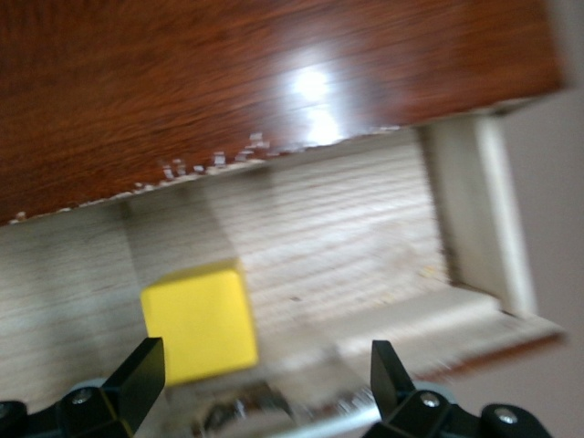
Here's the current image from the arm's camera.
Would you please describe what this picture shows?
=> A yellow block lies inside an open wooden drawer beneath a glossy brown wooden surface, with two black gripper fingers at the bottom of the view.
Q: distance between point (337, 276) and the block located at (199, 321)?
=> 10.1 cm
What's the depth of the block located at (199, 321) in this frame?
=> 16.2 cm
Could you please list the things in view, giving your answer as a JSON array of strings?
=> ["yellow block", "open drawer", "brown wooden surface", "black gripper fingers"]
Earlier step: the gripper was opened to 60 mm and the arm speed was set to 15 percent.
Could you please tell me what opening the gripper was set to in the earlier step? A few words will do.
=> It was 60 mm.
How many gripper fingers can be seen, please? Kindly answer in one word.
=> Two
